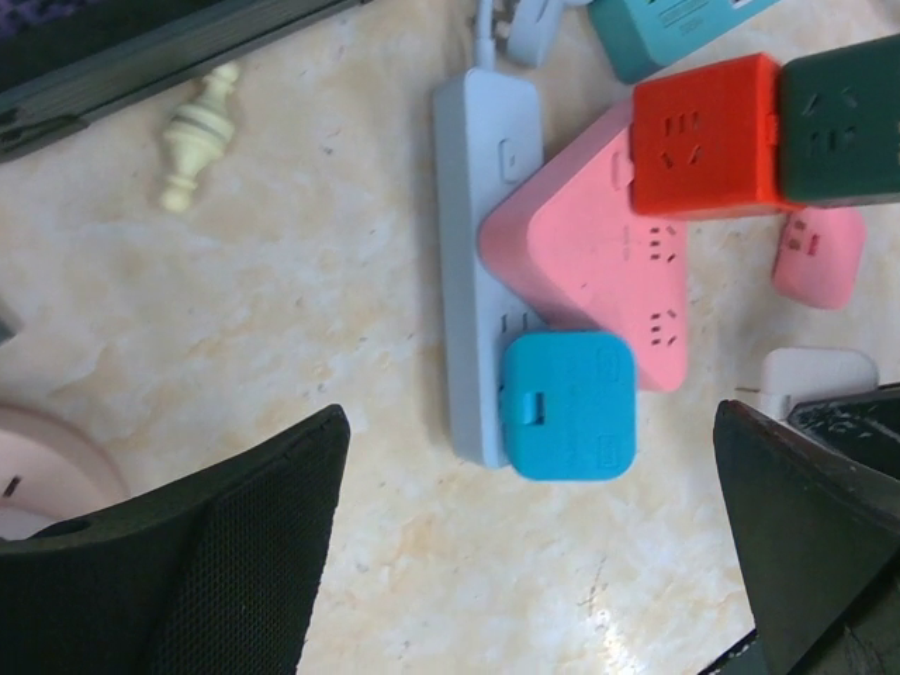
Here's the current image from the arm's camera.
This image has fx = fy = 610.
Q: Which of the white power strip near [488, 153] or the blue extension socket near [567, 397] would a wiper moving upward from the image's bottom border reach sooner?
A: The blue extension socket
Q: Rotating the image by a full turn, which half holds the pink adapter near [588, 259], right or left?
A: Right
